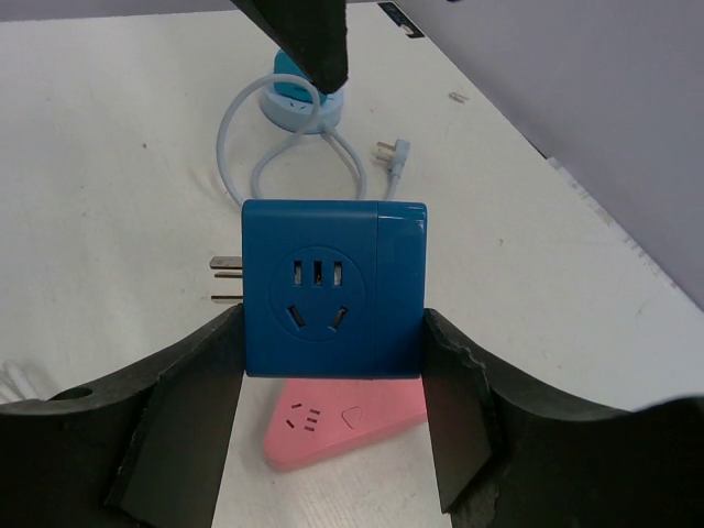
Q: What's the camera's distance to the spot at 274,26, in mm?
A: Around 169mm.
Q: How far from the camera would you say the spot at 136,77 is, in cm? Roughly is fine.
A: Around 52cm.
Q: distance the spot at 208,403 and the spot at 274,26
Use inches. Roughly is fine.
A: Around 6in.
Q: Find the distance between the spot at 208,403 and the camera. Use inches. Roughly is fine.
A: Around 4in.
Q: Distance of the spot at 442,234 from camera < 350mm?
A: No.
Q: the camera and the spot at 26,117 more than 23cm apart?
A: Yes.
